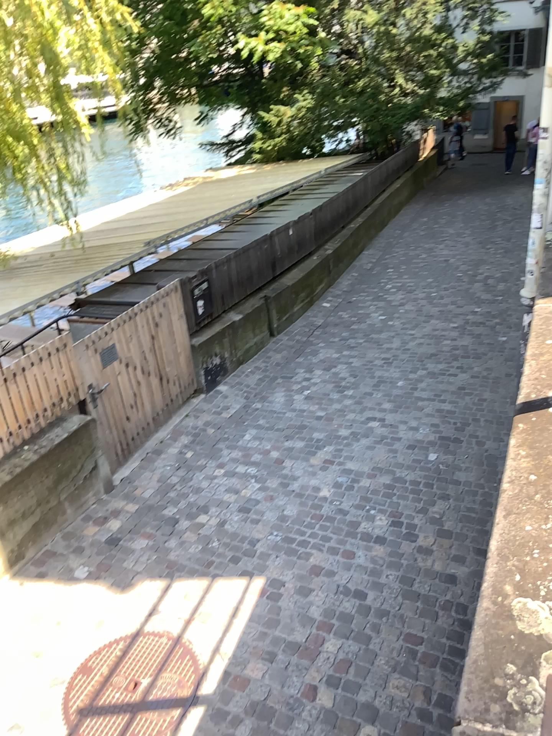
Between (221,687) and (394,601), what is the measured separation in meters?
1.09

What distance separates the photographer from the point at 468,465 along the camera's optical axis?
470cm

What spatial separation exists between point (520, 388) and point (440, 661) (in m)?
1.64

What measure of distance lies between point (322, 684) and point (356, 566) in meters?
0.88

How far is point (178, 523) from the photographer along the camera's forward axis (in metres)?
4.43

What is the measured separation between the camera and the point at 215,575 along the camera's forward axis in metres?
3.93

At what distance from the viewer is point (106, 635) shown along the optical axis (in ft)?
11.5

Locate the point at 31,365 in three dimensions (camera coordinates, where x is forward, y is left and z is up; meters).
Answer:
(4.12, 1.65, 0.00)

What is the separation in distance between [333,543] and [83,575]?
65.2 inches

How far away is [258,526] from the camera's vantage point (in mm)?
4328

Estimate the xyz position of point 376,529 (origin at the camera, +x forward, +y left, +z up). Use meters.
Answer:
(4.17, -0.68, -1.11)

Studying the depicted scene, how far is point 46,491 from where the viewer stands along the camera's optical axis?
4230mm

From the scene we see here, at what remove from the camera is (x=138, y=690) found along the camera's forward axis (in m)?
3.15

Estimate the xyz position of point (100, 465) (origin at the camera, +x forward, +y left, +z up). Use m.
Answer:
(4.80, 1.39, -0.78)

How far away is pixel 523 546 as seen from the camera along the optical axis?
5.52 ft

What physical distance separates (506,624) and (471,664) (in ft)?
0.44

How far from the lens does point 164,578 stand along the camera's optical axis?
3936 millimetres
